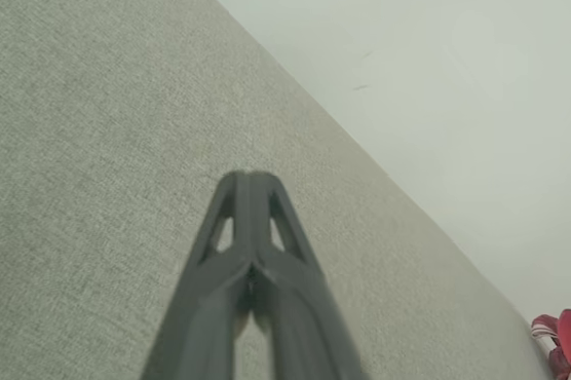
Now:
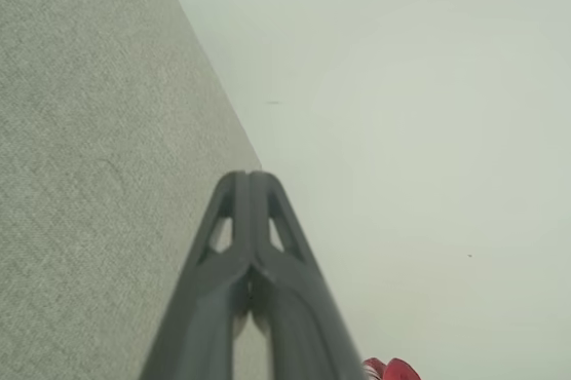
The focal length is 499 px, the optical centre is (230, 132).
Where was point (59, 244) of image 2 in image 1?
[184, 255]
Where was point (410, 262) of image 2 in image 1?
[555, 208]
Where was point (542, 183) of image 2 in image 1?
out of view
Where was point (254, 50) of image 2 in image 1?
[323, 43]
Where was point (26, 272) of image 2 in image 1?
[162, 283]
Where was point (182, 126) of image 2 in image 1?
[268, 130]
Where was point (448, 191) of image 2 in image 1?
out of view
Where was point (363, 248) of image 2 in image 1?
[498, 206]
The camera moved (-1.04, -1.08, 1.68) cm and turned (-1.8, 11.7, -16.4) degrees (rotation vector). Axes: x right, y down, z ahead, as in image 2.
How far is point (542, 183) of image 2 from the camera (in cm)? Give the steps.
Same point in image 1: out of view, so can't triangulate
Depth ≈ 71.0 cm
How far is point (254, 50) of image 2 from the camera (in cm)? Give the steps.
Same point in image 1: (323, 43)
Lens distortion: small
With the camera's turn undone = (323, 43) rotated by (1.8, -11.7, 16.4) degrees = (245, 44)
Parallax in x = 245 − 254 = -9 px, too small to triangulate
Depth ≈ 64.3 cm
